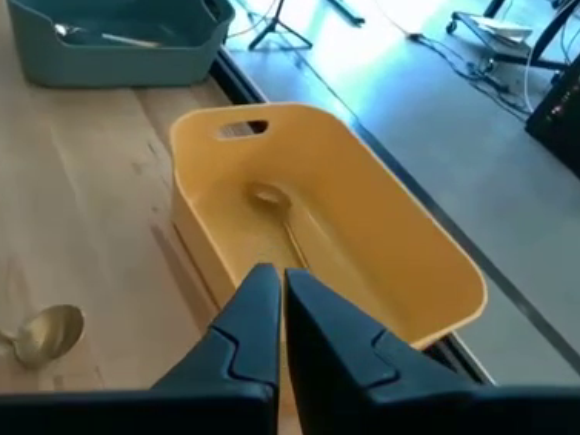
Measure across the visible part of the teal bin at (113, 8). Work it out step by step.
Actual size: about 20.5 cm
Edge pixels: (10, 15), (234, 15)
Apparent size = 234 - 10 = 224 px
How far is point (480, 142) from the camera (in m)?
2.422
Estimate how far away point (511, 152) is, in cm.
243.3
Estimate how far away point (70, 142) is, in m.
0.409
